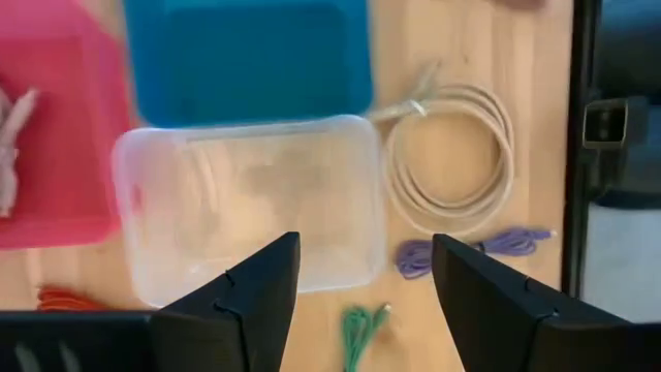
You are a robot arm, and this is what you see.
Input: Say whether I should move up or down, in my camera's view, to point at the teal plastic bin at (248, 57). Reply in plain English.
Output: Go up to aim at the teal plastic bin.
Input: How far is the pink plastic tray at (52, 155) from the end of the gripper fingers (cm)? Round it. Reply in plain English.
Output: The gap is 33 cm.
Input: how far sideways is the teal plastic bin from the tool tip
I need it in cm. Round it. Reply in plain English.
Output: Probably 9 cm to the left.
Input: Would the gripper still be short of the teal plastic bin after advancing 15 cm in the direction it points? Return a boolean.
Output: true
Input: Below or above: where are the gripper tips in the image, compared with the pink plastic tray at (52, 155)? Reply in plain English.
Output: The gripper tips appear below the pink plastic tray at (52, 155) in the image.
